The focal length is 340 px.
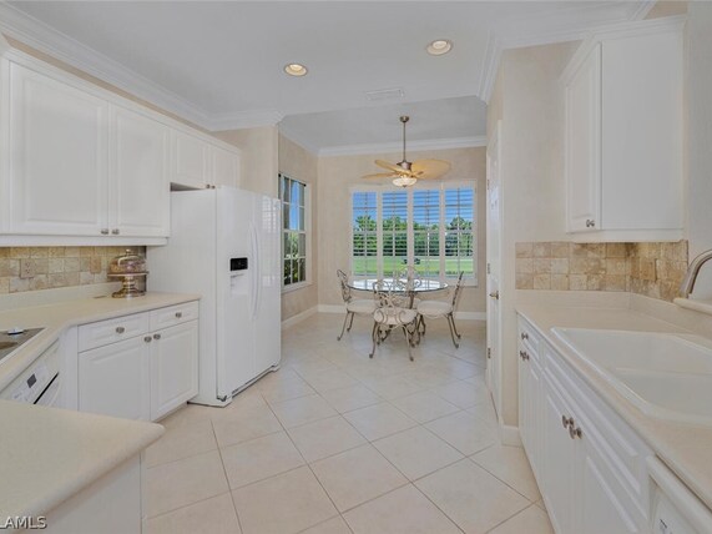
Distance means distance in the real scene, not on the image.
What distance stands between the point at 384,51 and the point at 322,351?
3144mm

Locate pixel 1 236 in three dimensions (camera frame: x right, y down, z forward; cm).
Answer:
(-192, -16, 184)

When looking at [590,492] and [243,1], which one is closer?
[590,492]

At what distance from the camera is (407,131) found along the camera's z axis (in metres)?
5.06

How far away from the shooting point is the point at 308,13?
211 centimetres

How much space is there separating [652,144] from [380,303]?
2.97 metres

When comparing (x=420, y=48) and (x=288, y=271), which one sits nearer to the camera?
(x=420, y=48)

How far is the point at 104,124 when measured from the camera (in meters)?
2.30

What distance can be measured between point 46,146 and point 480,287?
5.44 meters

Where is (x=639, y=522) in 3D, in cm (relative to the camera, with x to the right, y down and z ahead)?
(65, 59, 77)

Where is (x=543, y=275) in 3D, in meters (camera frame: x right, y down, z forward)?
(1.21, 0.05, 2.19)

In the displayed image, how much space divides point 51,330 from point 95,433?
1290 mm

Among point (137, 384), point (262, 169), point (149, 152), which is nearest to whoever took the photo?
point (137, 384)

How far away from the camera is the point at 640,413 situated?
0.81 metres

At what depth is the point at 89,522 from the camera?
64 centimetres

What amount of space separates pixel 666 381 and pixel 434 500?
3.88 feet

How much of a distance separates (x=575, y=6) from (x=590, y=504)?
2573 millimetres

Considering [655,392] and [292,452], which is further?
[292,452]

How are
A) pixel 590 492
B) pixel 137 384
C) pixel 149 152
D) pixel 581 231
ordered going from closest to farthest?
pixel 590 492 → pixel 581 231 → pixel 137 384 → pixel 149 152

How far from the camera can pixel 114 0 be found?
199cm

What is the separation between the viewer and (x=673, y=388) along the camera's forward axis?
1144 millimetres

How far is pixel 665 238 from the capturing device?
1.64 meters

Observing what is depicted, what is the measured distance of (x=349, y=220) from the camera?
20.0 feet
